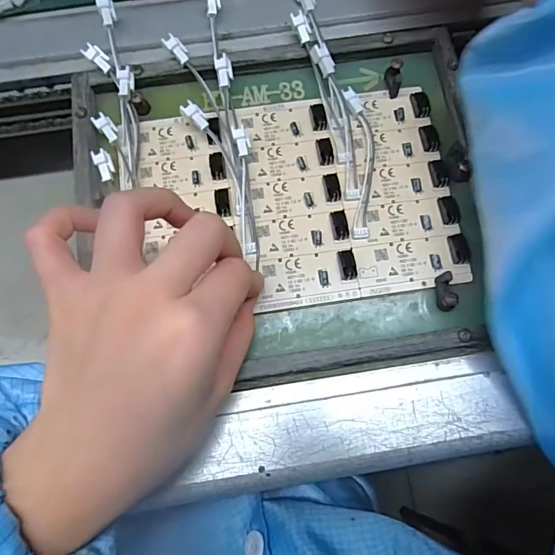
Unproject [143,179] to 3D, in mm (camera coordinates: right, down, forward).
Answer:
(-82, -60, 269)

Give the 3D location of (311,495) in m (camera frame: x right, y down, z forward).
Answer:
(0.028, 0.180, 0.368)

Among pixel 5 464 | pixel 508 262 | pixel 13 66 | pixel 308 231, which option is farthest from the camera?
pixel 13 66

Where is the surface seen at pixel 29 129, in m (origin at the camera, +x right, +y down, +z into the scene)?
(-0.180, -0.108, 0.322)

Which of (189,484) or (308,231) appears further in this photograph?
(308,231)

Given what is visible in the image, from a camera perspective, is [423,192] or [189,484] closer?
[189,484]

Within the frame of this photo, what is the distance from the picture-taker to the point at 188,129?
0.906 feet

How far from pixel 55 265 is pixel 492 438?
0.727 ft

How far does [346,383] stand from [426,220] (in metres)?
0.106

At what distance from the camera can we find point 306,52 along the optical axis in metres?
0.279

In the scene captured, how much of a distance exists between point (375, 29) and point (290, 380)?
0.229 metres

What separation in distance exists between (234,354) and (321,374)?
0.184 feet

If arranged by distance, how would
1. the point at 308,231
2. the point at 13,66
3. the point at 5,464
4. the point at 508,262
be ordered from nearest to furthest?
the point at 5,464, the point at 508,262, the point at 308,231, the point at 13,66

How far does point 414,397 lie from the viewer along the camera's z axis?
9.00 inches

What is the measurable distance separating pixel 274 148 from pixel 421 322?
13.6cm

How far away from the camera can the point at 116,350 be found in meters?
0.169

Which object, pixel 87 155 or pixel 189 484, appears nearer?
pixel 189 484

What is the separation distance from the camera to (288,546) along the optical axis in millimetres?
296

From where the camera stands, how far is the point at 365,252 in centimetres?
25.7

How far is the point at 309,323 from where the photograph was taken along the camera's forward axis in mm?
248

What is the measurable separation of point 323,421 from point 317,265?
0.281 feet

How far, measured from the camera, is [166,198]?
19.7cm

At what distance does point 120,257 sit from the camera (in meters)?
0.176
